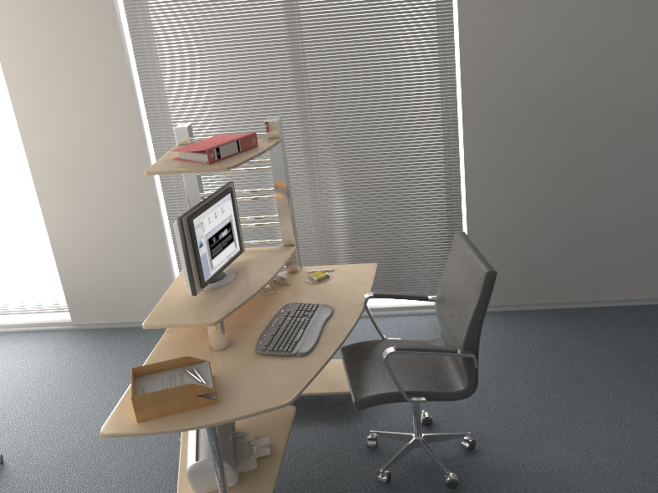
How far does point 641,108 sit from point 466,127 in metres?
1.03

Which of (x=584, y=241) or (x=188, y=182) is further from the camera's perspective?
(x=584, y=241)

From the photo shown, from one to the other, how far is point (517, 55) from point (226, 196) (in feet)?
6.30

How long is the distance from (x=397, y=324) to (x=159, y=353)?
1937 mm

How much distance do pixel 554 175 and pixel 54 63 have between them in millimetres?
3140

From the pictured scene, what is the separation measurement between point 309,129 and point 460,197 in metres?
1.05

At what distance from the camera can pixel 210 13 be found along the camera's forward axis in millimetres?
4460

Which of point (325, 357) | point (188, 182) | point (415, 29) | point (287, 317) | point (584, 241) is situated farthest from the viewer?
point (584, 241)

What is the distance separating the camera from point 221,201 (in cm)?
356

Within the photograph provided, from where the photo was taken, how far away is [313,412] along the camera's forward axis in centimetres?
405

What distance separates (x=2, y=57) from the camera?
15.3ft

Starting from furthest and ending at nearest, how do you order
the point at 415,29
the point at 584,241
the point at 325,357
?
the point at 584,241 > the point at 415,29 > the point at 325,357

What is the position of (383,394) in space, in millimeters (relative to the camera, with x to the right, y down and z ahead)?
(234, 637, 3172)

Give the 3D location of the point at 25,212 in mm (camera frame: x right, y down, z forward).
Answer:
(-2050, -229, 5120)

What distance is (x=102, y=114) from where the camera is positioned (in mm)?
4711

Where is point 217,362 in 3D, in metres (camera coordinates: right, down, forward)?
(-0.48, 0.50, 3.22)

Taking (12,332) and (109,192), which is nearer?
(109,192)

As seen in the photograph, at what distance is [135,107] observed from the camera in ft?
15.3

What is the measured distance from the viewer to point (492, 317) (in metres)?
4.81

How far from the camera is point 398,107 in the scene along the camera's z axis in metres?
4.53

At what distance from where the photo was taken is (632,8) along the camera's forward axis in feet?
13.4

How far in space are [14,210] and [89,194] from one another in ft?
1.94

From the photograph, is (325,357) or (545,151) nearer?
(325,357)
